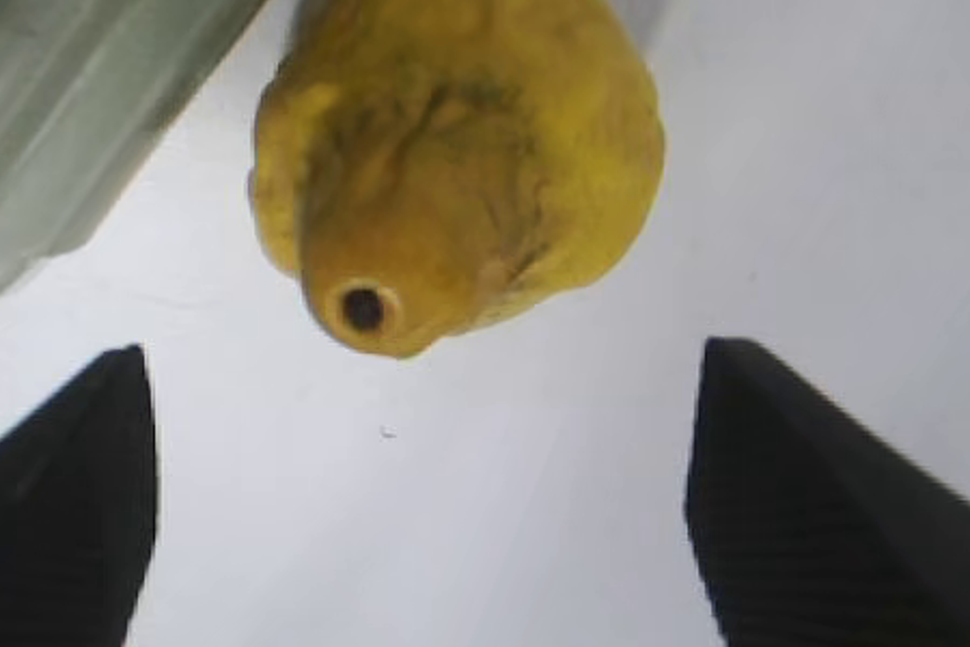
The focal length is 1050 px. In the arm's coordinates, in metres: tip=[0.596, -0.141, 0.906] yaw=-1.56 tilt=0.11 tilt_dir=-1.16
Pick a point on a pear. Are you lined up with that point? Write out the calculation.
Pear: pixel (466, 149)
Where the gripper would land: (410, 348)
Gap right in the image ≈ 0.010 m
Gap up in the image ≈ 0.020 m
Image right, in the arm's axes = (cos(yaw), sin(yaw)) = (cos(-1.56), sin(-1.56)) = (0.011, -1.000)
Image up, in the arm's axes = (-sin(yaw), cos(yaw)) = (1.000, 0.011)
Move = gap right · image right + gap up · image up = 0.010 · (0.011, -1.000) + 0.020 · (1.000, 0.011) = (0.020, -0.010) m
Goal = tip + move = (0.596, -0.141) + (0.020, -0.010) = (0.616, -0.151) m
Length of the move = √(0.020² + (-0.010)²) = 0.022 m
Lined up (within 0.02 m)? 0.022 ≥ 0.02, so no
